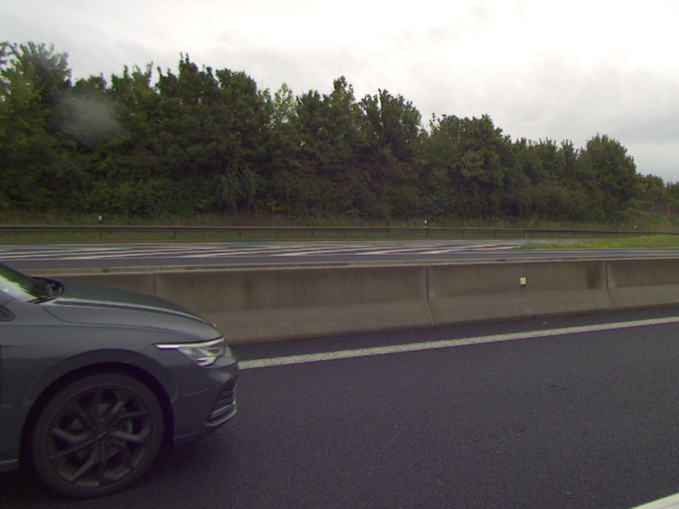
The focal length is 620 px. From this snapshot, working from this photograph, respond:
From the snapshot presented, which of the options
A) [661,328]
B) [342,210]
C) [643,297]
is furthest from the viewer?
[342,210]

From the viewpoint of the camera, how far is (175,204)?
42.0m

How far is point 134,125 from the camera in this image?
41.5 meters

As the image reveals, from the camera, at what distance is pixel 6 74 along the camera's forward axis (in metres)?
37.4

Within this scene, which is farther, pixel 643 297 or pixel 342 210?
pixel 342 210

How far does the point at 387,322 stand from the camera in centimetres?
796

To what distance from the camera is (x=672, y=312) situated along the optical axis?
363 inches

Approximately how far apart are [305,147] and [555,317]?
135ft

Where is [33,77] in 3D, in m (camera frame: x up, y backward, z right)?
(10.69, -40.35, -19.04)

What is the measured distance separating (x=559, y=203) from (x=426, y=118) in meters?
18.3

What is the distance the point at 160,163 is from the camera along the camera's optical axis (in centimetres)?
4108

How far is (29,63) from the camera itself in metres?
39.5

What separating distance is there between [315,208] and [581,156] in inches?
1574

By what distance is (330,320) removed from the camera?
7.62 m

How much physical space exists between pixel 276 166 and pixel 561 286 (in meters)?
39.9

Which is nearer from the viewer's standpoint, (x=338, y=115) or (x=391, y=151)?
(x=338, y=115)

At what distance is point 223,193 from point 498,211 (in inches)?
1185

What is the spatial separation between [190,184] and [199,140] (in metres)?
2.87

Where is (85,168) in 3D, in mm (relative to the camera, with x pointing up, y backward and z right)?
(5231, -40297, -15707)

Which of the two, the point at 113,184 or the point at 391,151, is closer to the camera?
the point at 113,184

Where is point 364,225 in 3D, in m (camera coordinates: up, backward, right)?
(2.04, -45.14, 1.91)

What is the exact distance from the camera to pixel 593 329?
7933 millimetres

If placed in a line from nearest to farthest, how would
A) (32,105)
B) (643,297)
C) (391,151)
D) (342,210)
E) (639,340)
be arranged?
(639,340), (643,297), (32,105), (342,210), (391,151)
